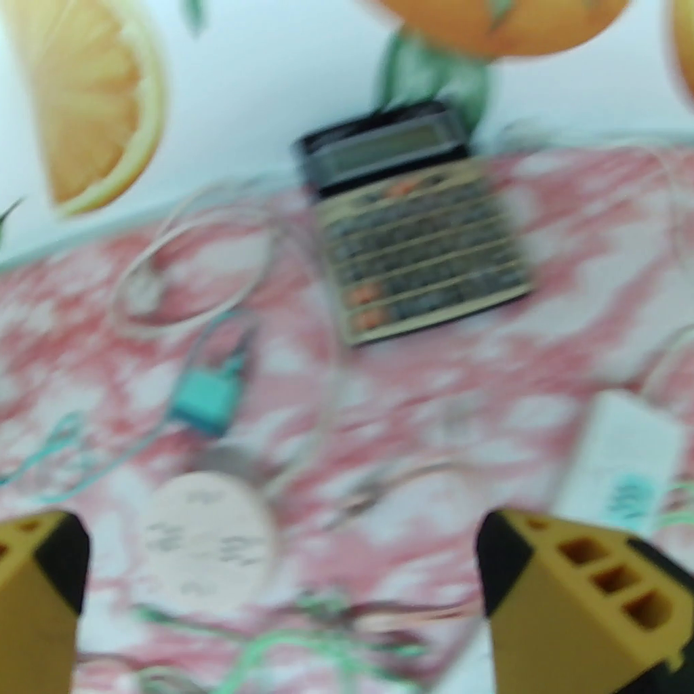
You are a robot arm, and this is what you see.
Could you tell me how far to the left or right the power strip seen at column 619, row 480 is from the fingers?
right: 200 mm
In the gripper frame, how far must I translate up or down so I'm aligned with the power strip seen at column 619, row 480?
down: 88 mm
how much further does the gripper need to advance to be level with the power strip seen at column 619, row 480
78 mm
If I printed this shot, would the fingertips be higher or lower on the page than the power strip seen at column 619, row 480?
lower
